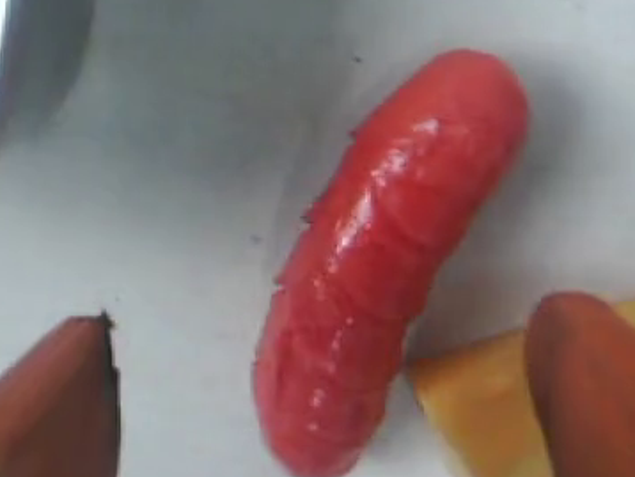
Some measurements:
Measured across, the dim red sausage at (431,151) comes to 2.6 cm.
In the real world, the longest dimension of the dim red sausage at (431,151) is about 8.8 cm.
